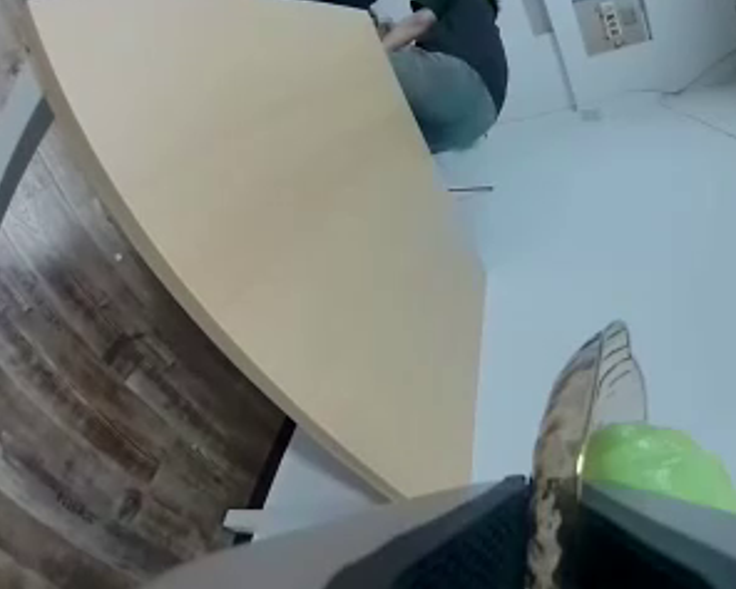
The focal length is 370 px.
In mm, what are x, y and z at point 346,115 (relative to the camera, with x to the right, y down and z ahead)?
(-63, -377, 798)

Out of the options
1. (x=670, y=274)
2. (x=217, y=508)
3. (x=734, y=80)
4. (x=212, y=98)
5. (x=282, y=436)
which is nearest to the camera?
(x=212, y=98)

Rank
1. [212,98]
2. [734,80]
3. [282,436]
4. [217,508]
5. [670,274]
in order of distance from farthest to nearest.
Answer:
[734,80], [282,436], [217,508], [670,274], [212,98]

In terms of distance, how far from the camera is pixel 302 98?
26.40 inches

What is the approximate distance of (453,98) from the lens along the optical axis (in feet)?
3.727

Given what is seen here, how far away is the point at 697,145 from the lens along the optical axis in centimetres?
127.5

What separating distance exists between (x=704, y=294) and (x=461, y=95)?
987 millimetres

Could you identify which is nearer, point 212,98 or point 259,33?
point 212,98

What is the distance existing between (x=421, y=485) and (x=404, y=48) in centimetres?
131.1

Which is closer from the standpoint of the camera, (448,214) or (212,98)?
(212,98)

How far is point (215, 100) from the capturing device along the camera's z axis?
19.25 inches

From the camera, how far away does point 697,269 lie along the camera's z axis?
0.786 m

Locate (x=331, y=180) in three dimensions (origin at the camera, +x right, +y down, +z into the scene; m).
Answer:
(-0.070, -0.202, 0.693)

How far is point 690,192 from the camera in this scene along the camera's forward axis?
1.049m

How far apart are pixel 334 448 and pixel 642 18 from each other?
3244 millimetres

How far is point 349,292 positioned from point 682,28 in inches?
124.48

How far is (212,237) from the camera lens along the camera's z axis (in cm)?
44.1

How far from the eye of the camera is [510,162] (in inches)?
92.22

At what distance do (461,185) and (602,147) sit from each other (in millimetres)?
974

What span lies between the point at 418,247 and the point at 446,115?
54.4cm

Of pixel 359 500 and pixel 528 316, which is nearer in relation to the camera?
pixel 359 500

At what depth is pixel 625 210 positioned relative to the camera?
3.986 feet

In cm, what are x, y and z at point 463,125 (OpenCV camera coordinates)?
(29.6, -59.1, 121.9)
